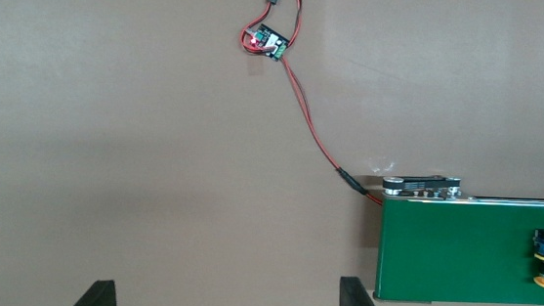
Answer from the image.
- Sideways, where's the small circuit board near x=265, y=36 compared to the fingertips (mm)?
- 26mm right.
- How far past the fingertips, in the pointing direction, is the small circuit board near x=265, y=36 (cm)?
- Approximately 40.4cm.
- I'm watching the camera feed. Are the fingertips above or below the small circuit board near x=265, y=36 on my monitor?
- Below.
